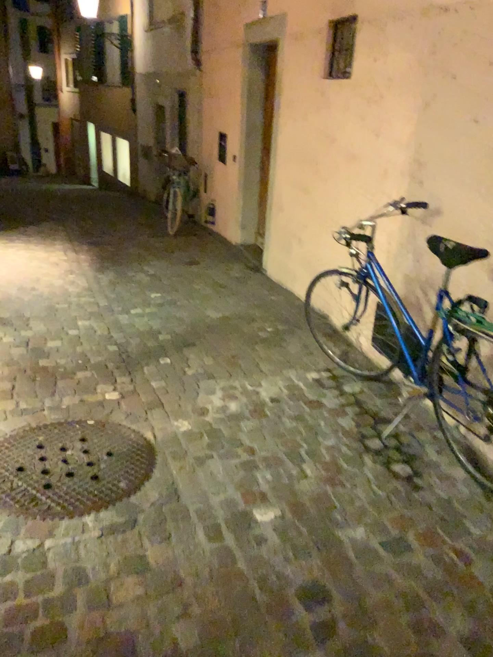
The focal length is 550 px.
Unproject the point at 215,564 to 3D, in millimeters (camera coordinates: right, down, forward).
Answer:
(-94, 768, 1725)

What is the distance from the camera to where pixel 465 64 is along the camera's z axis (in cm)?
240

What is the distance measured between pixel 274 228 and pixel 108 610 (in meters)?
3.84

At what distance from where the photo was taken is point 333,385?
3047mm

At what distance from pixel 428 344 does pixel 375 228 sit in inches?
26.9

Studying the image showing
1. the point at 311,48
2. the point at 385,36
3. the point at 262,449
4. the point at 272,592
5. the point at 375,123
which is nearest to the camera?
the point at 272,592

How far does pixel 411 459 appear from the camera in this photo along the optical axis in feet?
7.71

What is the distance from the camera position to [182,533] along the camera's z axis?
1854 millimetres

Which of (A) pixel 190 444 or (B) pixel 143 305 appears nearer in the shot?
(A) pixel 190 444

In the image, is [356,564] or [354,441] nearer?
[356,564]

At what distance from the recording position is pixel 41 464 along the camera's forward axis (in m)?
2.22

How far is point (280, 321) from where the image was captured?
4020 millimetres

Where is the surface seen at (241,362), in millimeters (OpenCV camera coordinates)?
(-25, 247, 3332)

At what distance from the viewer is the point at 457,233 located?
2508 mm

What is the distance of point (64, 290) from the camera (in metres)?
4.51

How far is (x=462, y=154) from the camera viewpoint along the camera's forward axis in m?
2.46

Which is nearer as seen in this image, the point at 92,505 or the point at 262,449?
the point at 92,505

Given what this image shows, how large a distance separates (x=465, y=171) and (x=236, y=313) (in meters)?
2.09

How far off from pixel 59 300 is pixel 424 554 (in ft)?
10.9

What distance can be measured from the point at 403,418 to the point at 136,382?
142 centimetres

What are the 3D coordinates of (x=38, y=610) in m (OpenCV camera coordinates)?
(-0.57, 0.80, 1.51)

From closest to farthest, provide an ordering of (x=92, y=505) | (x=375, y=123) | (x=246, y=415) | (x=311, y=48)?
(x=92, y=505)
(x=246, y=415)
(x=375, y=123)
(x=311, y=48)

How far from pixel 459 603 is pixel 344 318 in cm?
200
